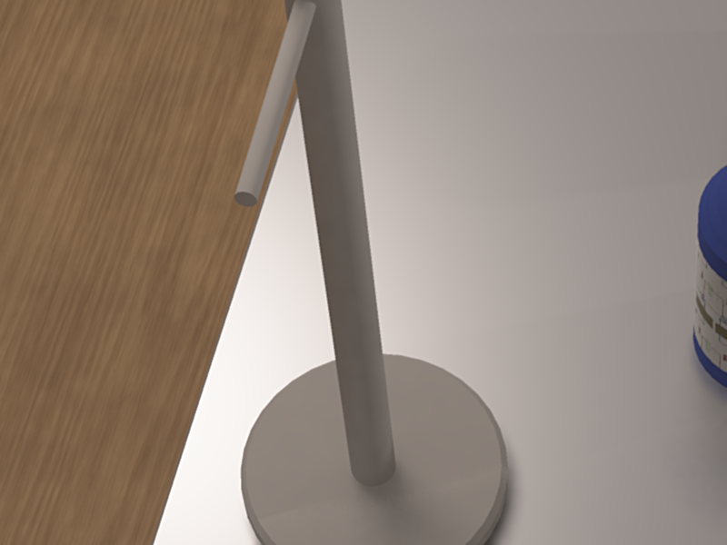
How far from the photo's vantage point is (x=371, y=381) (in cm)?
148.2

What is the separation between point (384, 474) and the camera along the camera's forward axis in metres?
1.56

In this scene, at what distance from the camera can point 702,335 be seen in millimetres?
1581

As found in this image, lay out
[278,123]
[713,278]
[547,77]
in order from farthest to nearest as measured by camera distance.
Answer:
[547,77]
[713,278]
[278,123]

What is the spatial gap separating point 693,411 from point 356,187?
0.31 metres

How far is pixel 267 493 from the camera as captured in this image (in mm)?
1567

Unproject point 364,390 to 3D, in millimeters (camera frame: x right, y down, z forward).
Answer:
(1, 53, 1487)

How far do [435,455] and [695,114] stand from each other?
244mm

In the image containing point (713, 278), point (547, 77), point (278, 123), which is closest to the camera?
point (278, 123)

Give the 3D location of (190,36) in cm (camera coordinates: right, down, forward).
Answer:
(-13.8, -18.8, 260.3)

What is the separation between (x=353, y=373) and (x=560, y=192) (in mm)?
233

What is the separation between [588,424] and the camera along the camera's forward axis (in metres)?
1.59

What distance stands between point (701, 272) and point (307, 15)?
0.37 m

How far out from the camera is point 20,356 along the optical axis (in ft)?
8.06

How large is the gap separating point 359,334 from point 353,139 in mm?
145

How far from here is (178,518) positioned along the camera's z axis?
1.58 meters

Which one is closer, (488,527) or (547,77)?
(488,527)

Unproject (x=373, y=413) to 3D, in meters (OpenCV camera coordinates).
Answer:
(0.005, 0.065, 1.507)

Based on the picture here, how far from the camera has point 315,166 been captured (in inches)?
52.53

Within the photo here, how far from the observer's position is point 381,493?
156.3 cm

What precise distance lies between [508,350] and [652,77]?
0.18 meters

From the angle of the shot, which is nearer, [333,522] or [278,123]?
[278,123]
